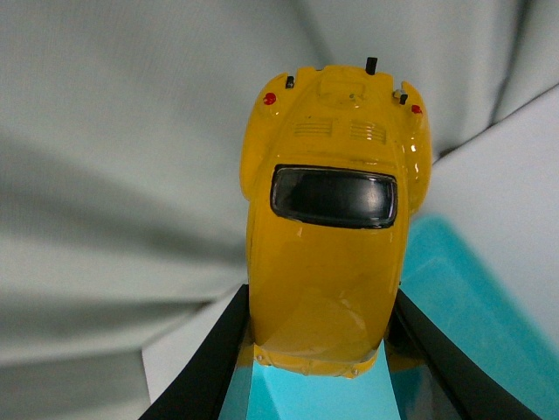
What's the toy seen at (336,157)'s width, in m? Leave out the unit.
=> 0.035
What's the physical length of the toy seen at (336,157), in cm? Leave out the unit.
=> 7.7
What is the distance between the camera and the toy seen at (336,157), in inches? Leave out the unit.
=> 2.9
